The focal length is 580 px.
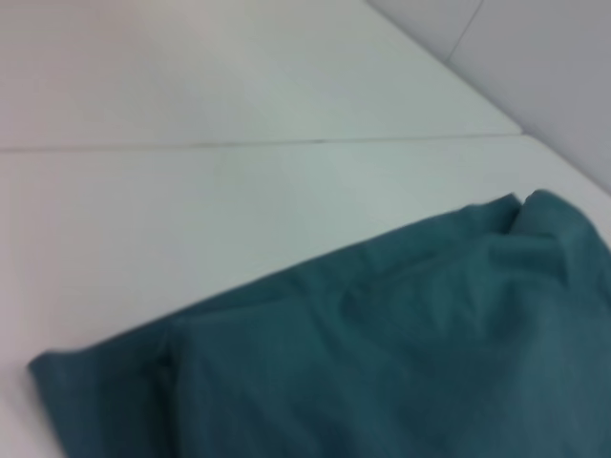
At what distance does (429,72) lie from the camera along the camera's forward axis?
925 millimetres

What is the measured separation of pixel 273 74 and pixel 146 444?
1.573 feet

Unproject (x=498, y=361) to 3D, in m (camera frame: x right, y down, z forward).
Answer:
(0.142, 0.091, 0.418)

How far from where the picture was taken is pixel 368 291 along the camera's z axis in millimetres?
414

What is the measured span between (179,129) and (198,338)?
22.3 cm

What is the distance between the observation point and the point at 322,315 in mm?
374

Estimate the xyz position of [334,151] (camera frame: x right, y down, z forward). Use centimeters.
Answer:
(3.5, -8.1, 57.2)

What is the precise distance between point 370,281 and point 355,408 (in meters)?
0.120

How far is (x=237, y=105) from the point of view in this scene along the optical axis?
558 millimetres

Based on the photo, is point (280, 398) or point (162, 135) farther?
point (162, 135)

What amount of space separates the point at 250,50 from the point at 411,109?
0.743ft

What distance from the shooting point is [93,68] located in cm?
49.5

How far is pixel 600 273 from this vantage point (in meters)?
0.529

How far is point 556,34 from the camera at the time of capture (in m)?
0.865

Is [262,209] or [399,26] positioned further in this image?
[399,26]

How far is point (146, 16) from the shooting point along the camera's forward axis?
0.622 metres

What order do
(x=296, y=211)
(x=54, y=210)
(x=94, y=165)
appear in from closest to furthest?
(x=54, y=210) < (x=94, y=165) < (x=296, y=211)

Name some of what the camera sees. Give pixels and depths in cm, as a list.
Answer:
- shirt [382,353]: 37.1 cm
